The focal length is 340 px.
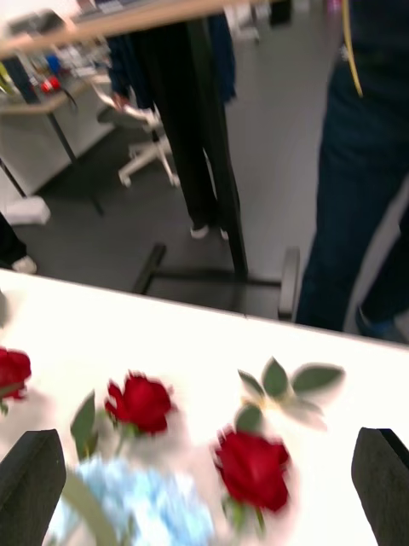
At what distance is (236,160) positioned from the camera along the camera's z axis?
2.291m

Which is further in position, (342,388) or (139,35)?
(139,35)

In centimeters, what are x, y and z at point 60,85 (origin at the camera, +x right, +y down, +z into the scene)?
(-77.1, -103.7, 182.5)

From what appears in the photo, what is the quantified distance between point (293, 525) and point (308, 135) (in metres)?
2.431

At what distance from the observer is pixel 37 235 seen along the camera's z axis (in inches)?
87.01

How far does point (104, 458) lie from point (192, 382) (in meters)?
0.147

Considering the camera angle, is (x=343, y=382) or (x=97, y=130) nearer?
(x=343, y=382)

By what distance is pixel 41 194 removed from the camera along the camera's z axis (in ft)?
8.522

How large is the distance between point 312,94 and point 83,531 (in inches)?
125.34

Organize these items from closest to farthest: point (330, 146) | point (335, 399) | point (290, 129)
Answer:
point (335, 399)
point (330, 146)
point (290, 129)

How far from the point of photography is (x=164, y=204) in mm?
2136

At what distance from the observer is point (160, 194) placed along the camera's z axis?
7.293ft

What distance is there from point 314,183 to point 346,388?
1718 mm

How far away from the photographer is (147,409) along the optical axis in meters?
0.398

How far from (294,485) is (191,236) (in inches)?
61.57

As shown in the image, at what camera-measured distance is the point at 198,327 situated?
0.536 metres

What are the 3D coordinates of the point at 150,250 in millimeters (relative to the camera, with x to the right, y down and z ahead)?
(-274, -131, 1851)

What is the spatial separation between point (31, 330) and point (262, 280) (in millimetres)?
1076

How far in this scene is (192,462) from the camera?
1.317 ft

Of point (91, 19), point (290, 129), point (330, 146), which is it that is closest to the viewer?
point (330, 146)

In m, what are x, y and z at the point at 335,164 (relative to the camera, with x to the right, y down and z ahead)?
(0.259, -0.211, 0.639)

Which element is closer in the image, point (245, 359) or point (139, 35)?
point (245, 359)

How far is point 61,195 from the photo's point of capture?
98.94 inches
